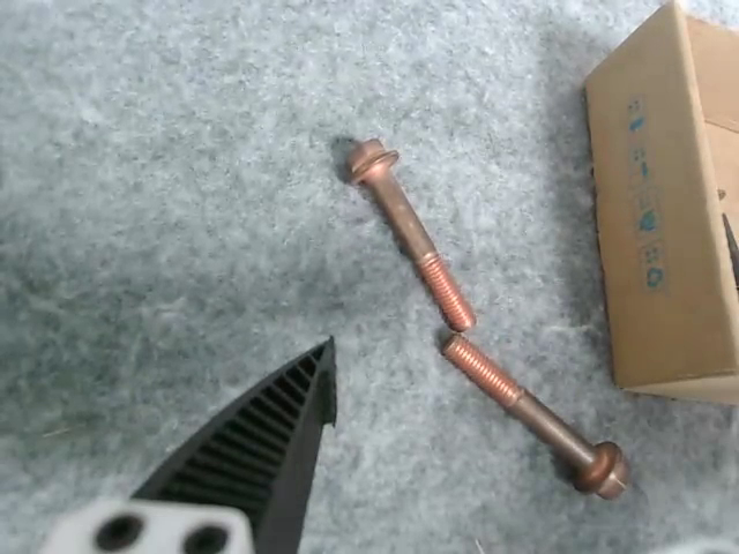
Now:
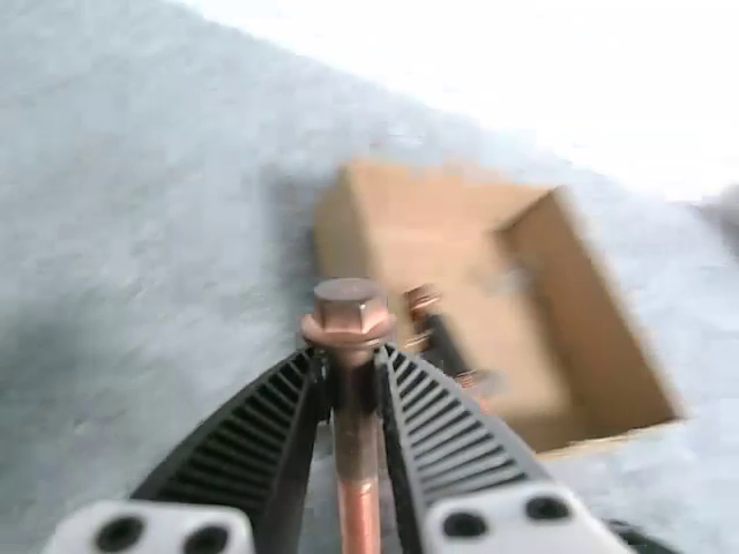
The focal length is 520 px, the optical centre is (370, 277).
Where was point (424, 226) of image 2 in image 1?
[710, 111]
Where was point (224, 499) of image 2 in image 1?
on the gripper
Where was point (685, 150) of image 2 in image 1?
out of view
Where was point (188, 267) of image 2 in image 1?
[459, 98]
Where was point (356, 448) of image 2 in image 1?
moved
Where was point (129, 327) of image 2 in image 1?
[402, 144]
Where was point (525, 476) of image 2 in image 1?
on the gripper
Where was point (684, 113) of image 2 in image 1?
out of view
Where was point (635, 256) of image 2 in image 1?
out of view
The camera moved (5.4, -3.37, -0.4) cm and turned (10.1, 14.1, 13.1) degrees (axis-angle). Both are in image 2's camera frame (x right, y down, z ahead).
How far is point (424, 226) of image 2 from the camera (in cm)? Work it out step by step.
Same point in image 1: (710, 111)
Lens distortion: small
With the camera's turn undone = (710, 111) rotated by (-10.1, -14.1, -13.1) degrees = (512, 171)
Shift in x = 512 − 424 = 88 px
Pixels from centre = 512 − 370 = 142 px
Depth = (focal length × move right − pixels from centre × move ahead) / shift = (520 × 5.4 − 142 × (-0.4)) / 88 = (2808 − (-56.8)) / 88 = 2864.8 / 88 = 32.6 cm
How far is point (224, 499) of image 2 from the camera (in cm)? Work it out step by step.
Same point in image 1: it moves with the camera, so can't triangulate
Depth ≈ 8.2 cm
